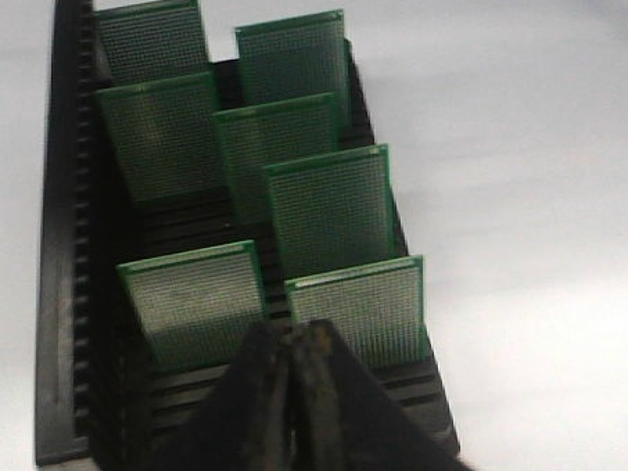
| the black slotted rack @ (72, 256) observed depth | 293 millimeters |
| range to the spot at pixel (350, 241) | 357 millimeters |
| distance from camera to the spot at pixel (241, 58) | 371 millimeters |
